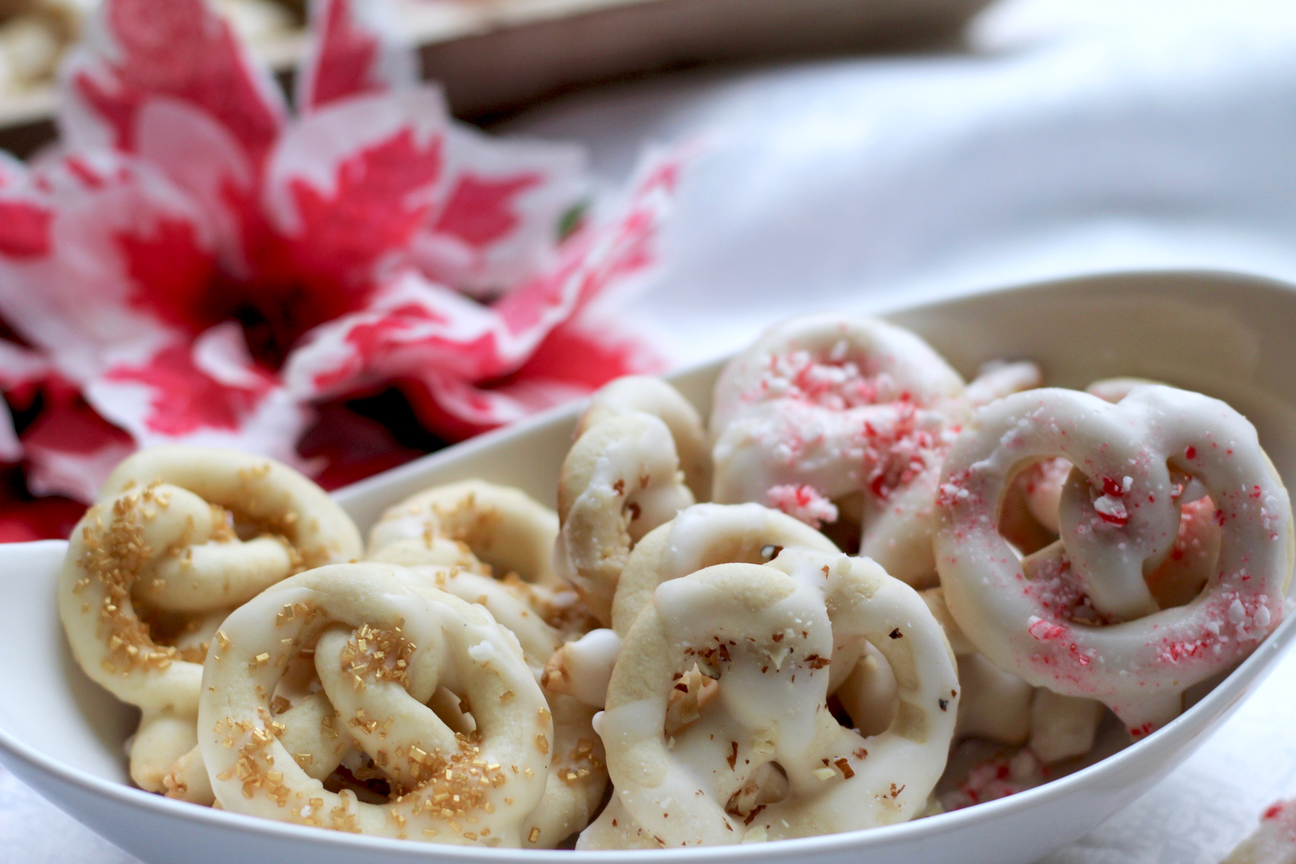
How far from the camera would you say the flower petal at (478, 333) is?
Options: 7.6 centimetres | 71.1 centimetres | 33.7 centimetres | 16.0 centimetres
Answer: 33.7 centimetres
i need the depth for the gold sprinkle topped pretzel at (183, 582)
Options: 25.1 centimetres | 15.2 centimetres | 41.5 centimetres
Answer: 25.1 centimetres
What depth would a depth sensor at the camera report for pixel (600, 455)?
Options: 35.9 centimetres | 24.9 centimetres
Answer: 24.9 centimetres
